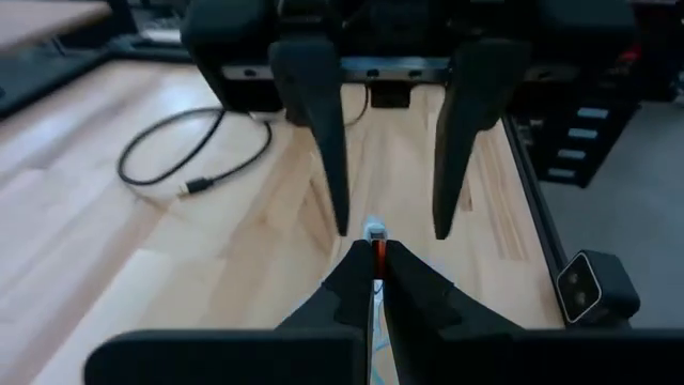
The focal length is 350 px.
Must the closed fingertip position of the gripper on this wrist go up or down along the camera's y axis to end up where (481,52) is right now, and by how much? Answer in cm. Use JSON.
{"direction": "up", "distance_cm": 7.4}

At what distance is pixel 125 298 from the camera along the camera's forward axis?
292 mm

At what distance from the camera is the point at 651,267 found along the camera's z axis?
1269mm

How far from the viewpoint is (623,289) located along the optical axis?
9.44 inches

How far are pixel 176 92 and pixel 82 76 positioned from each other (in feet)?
0.678

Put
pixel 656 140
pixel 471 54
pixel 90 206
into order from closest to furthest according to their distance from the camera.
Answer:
pixel 471 54
pixel 90 206
pixel 656 140

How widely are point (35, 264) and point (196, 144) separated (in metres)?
0.216

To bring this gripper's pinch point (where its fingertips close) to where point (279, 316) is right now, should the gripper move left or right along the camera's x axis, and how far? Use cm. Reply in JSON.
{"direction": "left", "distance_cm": 6.4}

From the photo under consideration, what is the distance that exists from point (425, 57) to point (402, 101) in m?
0.030

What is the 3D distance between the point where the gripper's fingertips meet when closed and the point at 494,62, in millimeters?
90

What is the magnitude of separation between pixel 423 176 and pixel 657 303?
127.6 cm

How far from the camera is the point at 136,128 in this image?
0.495 metres

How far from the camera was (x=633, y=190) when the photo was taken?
1.591 metres

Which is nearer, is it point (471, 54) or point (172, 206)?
point (471, 54)

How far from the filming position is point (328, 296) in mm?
69

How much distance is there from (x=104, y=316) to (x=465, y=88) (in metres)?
0.316

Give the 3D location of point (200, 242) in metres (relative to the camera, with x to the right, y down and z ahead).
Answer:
(-0.142, 0.045, 0.339)

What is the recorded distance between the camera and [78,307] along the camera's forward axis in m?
0.285

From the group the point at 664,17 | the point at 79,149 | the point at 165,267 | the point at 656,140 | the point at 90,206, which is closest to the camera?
the point at 165,267

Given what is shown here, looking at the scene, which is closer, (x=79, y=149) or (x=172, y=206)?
(x=172, y=206)

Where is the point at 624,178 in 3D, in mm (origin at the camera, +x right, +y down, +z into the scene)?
(1354, -86, 1659)

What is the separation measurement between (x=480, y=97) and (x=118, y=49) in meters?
0.781

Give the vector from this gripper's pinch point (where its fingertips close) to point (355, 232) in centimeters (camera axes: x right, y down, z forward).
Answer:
(0.0, 1.8, 24.0)

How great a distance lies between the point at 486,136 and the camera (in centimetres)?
48.6

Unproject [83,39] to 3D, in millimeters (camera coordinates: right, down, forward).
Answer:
(-2116, -1270, 2774)

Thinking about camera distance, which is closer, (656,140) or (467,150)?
(467,150)

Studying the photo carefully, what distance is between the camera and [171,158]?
44.0 cm
